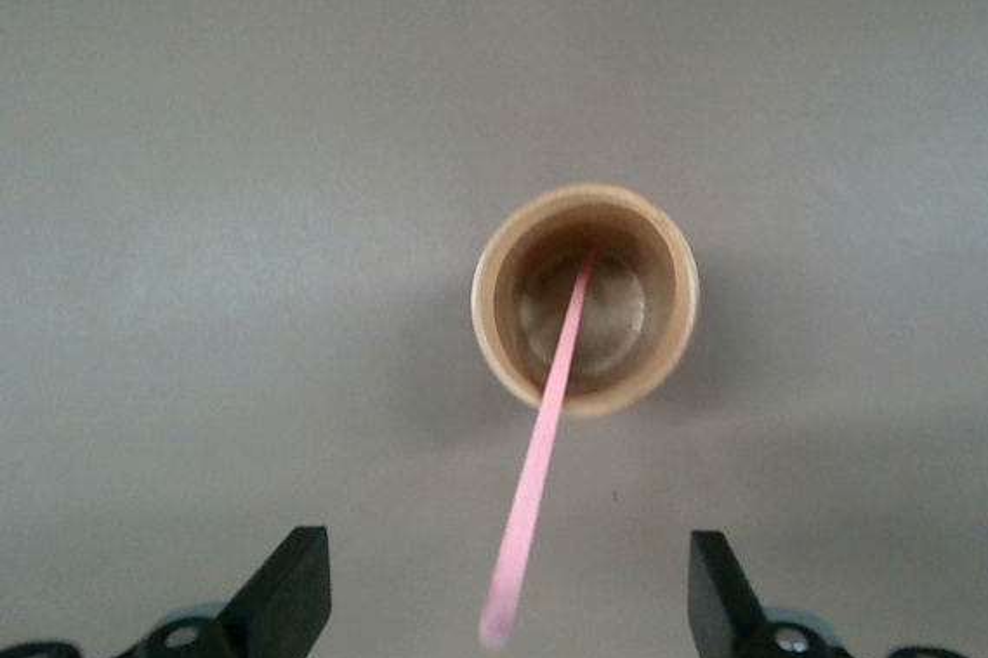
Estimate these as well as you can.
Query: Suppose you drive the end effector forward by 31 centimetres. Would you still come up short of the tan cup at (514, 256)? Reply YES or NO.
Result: NO.
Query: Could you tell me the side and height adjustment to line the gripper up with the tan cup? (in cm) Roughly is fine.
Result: 1 centimetre to the left; 7 centimetres up.
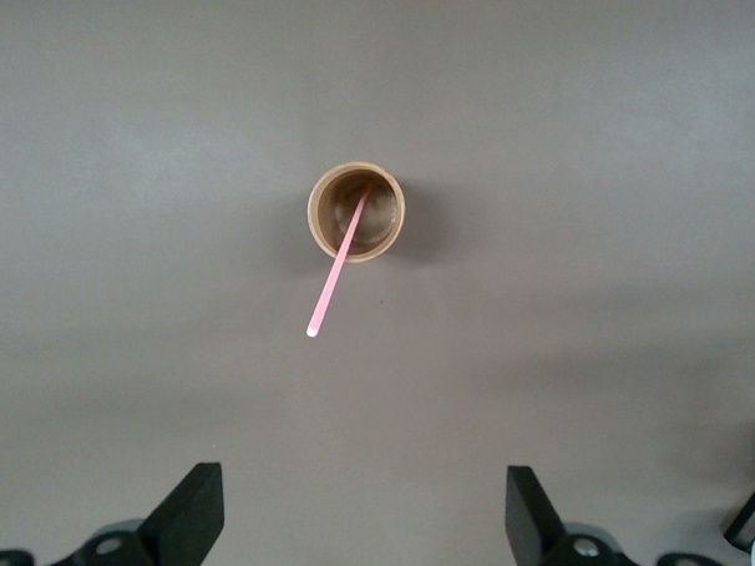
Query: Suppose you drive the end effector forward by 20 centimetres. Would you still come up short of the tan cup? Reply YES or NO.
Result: YES.
